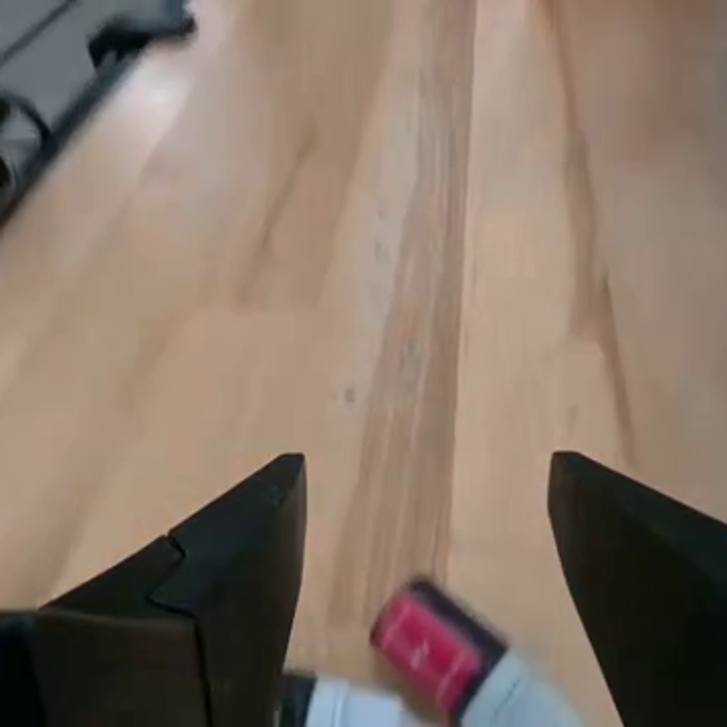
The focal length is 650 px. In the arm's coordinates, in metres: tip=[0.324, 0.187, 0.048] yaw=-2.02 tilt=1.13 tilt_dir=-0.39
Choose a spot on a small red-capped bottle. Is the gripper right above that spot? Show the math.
Small red-capped bottle: at (425, 651)
Spot straight below the gripper: (435, 579)
Gap right in the picture ≈ -0.002 m
Gap up in the picture ≈ -0.016 m
Picture right, in the arm's axes = (cos(yaw), sin(yaw)) = (cos(-2.02), sin(-2.02)) = (-0.434, -0.901)
Picture up, in the arm's axes = (-sin(yaw), cos(yaw)) = (0.901, -0.434)
Move = gap right × picture right + gap up × picture up = -0.002 × (-0.434, -0.901) + (-0.016) × (0.901, -0.434) = (-0.014, 0.009) m
New position = tip + move = (0.324, 0.187) + (-0.014, 0.009) = (0.310, 0.196) m
Length of the move = √((-0.014)² + 0.009²) = 0.017 m
Lined up (within 0.02 m)? 0.017 < 0.02, so yes
